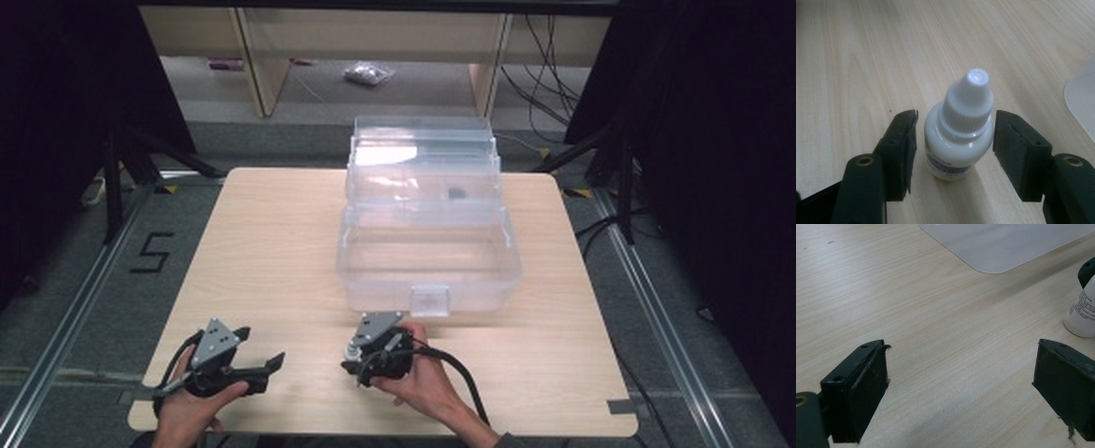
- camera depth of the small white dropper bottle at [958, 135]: 0.067 meters
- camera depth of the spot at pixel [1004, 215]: 0.120 meters
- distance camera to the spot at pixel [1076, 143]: 0.146 meters
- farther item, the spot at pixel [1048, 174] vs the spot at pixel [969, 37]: The spot at pixel [969, 37]
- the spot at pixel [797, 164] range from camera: 0.122 meters
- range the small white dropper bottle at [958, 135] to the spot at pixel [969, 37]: 0.143 meters
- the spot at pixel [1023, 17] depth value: 0.208 meters
